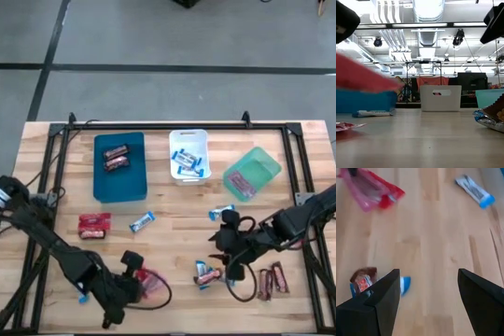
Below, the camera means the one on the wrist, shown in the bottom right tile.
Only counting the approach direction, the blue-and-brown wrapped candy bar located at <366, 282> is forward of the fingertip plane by 8 centimetres.
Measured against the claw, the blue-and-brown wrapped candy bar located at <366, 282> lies left.
